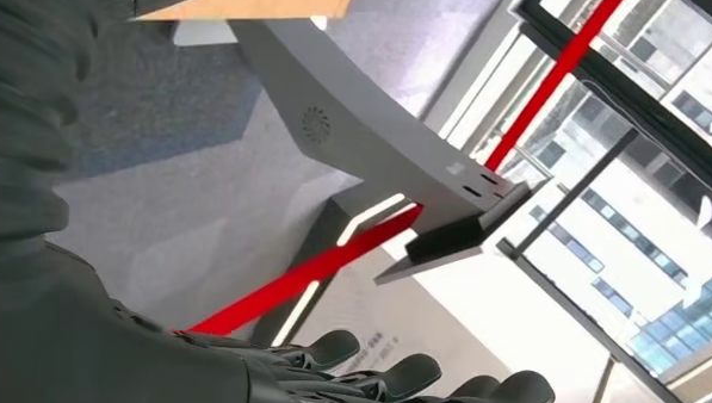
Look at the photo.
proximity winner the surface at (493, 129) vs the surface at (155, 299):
the surface at (155, 299)
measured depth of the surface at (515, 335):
371 cm
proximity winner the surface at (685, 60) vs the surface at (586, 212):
the surface at (685, 60)
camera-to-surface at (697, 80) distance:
363 cm
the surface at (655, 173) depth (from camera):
399 cm
